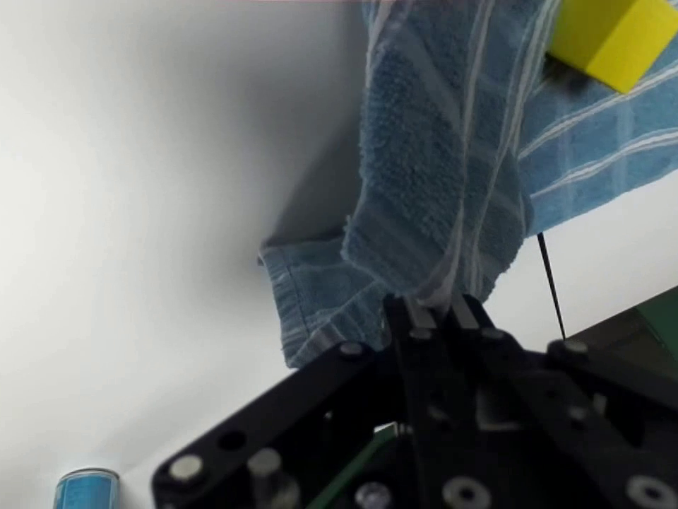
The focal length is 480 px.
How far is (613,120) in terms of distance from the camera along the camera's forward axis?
0.369 m

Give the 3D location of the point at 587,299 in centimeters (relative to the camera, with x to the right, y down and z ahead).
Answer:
(29.2, 5.3, 57.2)

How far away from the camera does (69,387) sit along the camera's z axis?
0.450 m

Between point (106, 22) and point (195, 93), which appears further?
point (195, 93)

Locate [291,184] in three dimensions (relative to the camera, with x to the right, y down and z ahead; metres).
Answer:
(-0.035, -0.051, 0.355)

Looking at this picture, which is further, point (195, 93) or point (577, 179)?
point (577, 179)

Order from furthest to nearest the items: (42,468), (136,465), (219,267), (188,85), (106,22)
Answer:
(136,465), (42,468), (219,267), (188,85), (106,22)

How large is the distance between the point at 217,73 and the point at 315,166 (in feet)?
0.306

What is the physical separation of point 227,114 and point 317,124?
0.194ft

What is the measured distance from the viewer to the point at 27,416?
1.524ft

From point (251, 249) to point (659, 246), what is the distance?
0.445 meters

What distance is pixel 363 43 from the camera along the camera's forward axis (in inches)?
11.57

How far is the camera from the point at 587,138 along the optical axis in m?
0.376

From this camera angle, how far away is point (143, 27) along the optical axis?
0.862 ft

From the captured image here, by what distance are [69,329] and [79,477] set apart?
0.252m

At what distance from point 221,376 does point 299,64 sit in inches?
12.96

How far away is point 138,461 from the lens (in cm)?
57.3

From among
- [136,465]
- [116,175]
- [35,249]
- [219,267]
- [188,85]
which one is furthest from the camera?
[136,465]

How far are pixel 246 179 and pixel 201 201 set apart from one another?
37 mm

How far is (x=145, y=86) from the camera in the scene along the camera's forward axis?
284 millimetres

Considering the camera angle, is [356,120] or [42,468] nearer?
[356,120]

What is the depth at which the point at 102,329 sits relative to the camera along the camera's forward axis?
41.0 centimetres

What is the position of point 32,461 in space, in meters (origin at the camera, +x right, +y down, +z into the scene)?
(-0.330, 0.223, 0.517)
